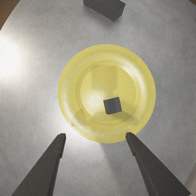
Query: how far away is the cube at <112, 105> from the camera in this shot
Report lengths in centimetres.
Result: 20.8 centimeters.
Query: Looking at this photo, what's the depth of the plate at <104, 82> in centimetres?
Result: 23.6 centimeters.
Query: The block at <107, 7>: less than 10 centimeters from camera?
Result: No.
